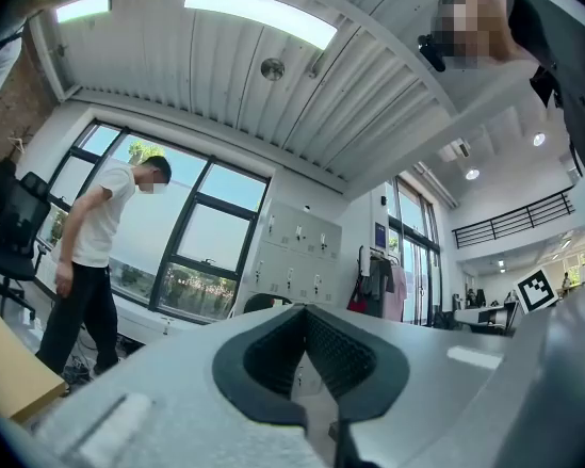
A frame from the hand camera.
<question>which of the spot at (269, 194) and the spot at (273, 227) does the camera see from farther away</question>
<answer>spot at (269, 194)</answer>
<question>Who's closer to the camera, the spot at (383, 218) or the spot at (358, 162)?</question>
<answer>spot at (358, 162)</answer>
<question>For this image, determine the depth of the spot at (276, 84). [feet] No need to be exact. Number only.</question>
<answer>4</answer>
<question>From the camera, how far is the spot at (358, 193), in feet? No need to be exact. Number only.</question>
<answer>8</answer>
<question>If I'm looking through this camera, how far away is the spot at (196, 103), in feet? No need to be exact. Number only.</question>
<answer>5</answer>
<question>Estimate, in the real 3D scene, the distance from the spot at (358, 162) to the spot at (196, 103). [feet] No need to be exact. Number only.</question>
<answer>8</answer>
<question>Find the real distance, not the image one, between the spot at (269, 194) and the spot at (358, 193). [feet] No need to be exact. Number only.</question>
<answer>5</answer>
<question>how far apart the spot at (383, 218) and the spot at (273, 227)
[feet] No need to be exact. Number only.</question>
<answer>8</answer>
